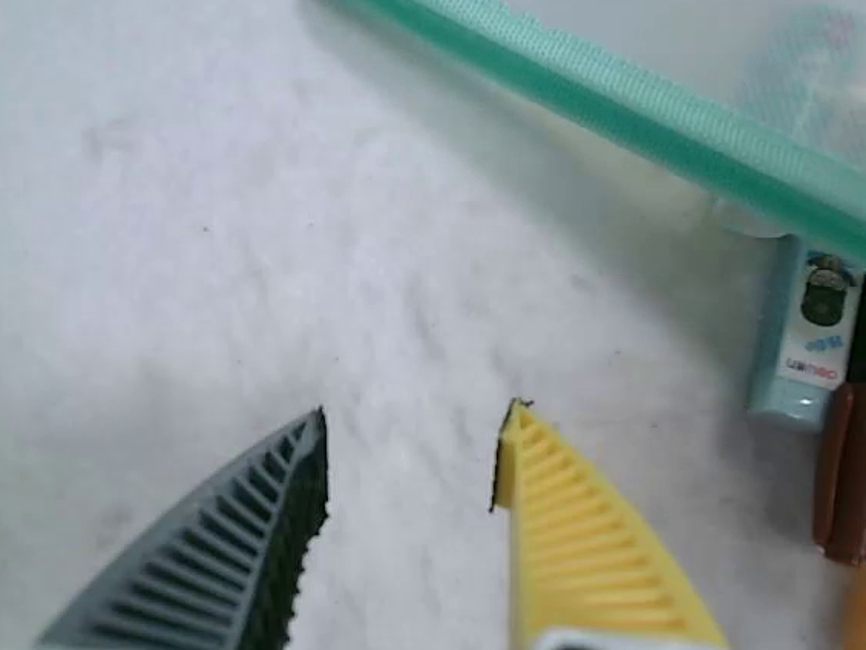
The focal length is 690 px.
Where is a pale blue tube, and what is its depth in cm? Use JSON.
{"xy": [810, 331], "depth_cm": 16.8}
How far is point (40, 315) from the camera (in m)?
0.193
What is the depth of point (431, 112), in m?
0.205
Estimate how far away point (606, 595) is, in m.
0.087
